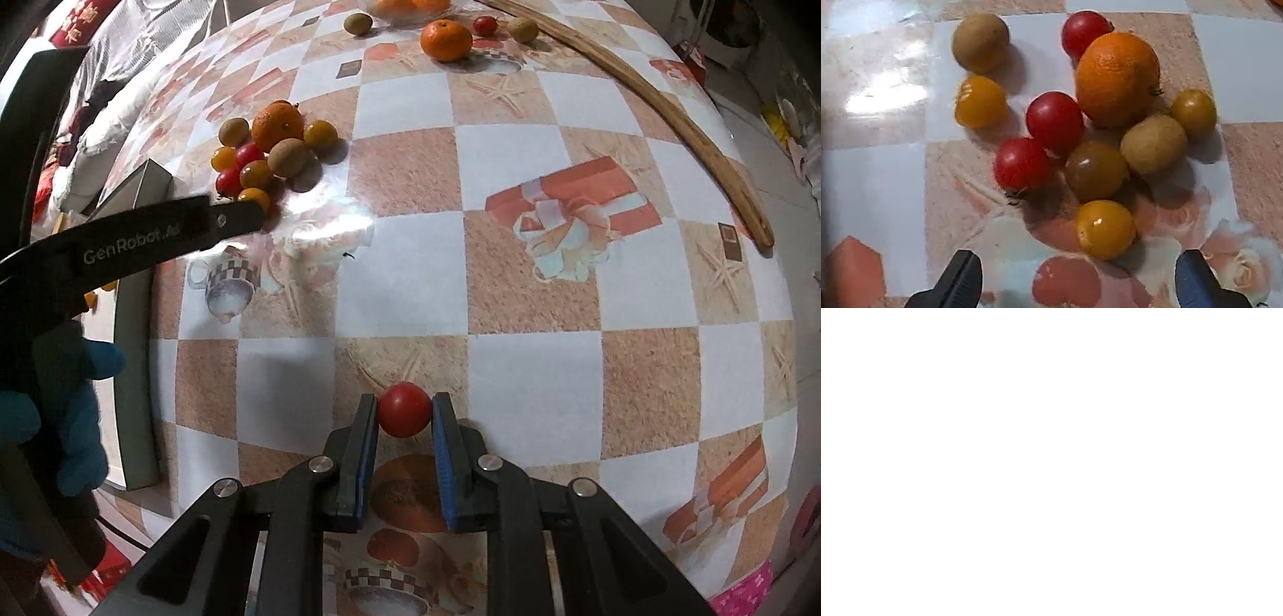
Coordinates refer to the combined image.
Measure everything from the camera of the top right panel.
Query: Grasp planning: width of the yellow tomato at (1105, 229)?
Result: 0.022 m
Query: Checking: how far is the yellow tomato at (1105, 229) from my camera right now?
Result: 0.130 m
